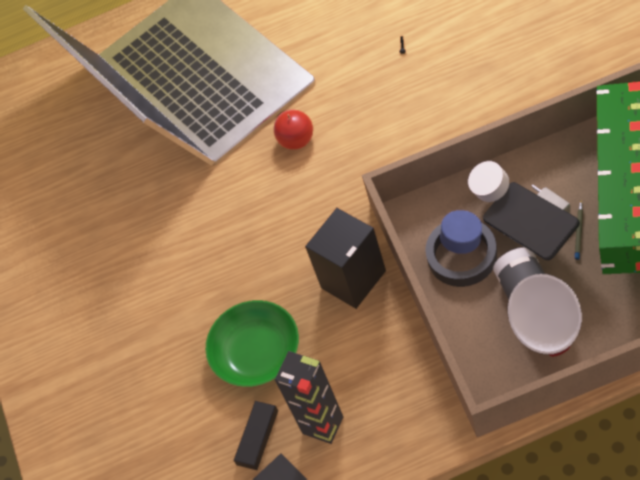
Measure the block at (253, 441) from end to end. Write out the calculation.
Actual size ≈ 8.9 cm
Edge pixels: (245, 466), (267, 403)
Size in pixels = √((267 - 245)² + (466 - 403)²) = 67 px
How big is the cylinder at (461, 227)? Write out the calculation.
Actual size ≈ 6.1 cm
Edge pixels: (461, 210), (461, 253)
Size in pixels = 253 - 210 = 43 px
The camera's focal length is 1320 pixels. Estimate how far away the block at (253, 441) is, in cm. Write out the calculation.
Depth = focal length · actual size / size in pixels = 1320 · 8.9 / 67 = 175.3 cm
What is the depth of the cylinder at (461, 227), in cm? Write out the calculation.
Depth = focal length · actual size / size in pixels = 1320 · 6.1 / 43 = 187.3 cm
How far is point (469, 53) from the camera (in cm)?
203.8
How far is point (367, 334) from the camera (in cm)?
182.4
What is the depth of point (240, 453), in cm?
174.6
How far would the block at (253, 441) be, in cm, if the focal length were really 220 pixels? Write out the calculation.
Depth = focal length · actual size / size in pixels = 220 · 8.9 / 67 = 29.2 cm
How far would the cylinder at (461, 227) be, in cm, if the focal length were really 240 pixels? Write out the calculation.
Depth = focal length · actual size / size in pixels = 240 · 6.1 / 43 = 34.0 cm
